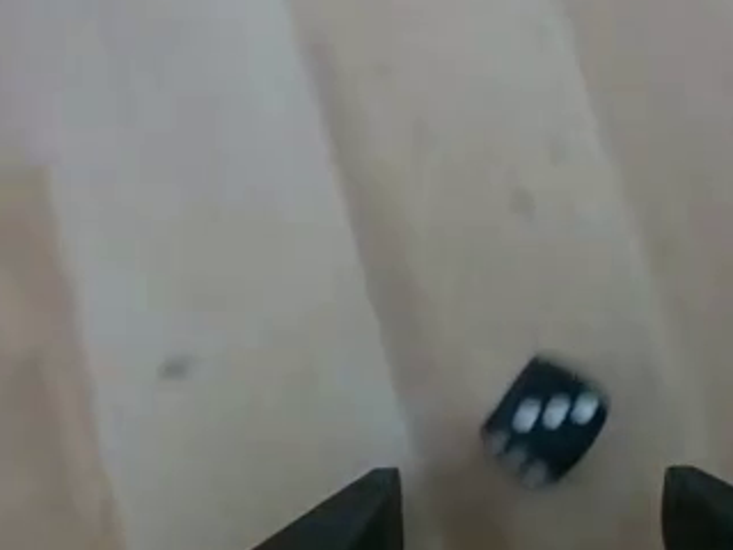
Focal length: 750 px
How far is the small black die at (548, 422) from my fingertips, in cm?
1.1
